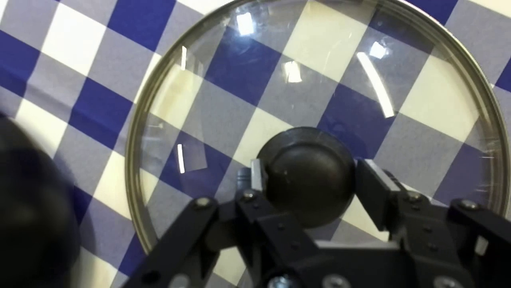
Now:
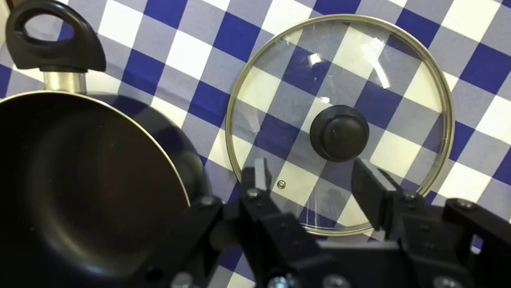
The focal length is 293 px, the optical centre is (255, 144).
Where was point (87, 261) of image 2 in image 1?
out of view
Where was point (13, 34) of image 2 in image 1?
out of view
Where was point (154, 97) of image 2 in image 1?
[23, 100]
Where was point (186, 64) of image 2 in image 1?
[68, 52]
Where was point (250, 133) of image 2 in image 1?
[158, 163]
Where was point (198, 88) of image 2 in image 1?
[84, 88]
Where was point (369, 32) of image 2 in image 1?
[351, 9]
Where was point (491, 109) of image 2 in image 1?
out of view
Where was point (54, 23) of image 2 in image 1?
out of view
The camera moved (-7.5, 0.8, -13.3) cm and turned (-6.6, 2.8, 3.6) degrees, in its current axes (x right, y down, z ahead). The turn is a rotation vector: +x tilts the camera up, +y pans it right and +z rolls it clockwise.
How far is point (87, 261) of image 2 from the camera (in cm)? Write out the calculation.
In image 1: out of view, so can't triangulate
Estimated depth ~ 37.7 cm
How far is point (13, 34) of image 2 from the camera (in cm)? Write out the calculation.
In image 1: out of view, so can't triangulate
Estimated depth ~ 23.6 cm
